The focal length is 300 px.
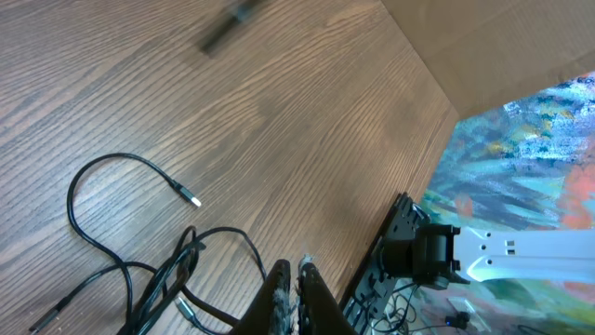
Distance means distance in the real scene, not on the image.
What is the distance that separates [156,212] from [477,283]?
145.4 centimetres

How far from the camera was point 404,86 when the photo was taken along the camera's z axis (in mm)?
754

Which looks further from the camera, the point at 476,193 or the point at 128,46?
the point at 476,193

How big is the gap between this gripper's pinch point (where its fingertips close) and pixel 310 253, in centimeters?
40.2

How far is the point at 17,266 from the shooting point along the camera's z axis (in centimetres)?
29.6

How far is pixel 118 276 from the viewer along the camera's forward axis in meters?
0.338

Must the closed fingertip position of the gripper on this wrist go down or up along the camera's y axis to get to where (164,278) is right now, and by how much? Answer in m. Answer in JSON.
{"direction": "down", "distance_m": 0.097}

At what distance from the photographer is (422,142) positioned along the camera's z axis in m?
0.734

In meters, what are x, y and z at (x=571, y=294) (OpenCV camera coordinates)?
(0.995, 0.461, 1.093)

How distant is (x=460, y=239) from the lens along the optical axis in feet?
1.291

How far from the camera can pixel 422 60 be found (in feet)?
2.740

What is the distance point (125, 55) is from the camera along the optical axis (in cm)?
40.4

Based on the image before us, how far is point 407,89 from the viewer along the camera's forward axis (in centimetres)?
75.7

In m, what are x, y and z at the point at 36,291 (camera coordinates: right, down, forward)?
(-0.262, 0.124, 0.299)

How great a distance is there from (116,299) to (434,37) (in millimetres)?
864

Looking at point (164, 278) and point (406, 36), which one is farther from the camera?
point (406, 36)

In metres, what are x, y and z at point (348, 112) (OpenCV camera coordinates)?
(0.101, -0.113, 0.615)

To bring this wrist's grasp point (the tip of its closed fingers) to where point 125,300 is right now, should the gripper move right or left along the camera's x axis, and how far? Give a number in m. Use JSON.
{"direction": "left", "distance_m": 0.194}

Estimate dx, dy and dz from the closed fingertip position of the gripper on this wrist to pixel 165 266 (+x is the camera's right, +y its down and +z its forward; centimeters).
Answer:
(-16.0, 8.5, 26.7)

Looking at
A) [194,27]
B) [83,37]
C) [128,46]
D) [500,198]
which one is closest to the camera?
[83,37]

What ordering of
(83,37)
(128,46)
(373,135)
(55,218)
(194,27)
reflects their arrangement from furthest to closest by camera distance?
(373,135) > (194,27) > (128,46) > (83,37) > (55,218)

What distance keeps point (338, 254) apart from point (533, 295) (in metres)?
1.168

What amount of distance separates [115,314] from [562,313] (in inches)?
60.50

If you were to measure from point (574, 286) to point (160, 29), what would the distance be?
147.3cm

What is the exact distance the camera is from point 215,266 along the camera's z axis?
0.398 meters

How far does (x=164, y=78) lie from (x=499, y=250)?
0.490 metres

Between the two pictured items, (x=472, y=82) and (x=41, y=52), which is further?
(x=472, y=82)
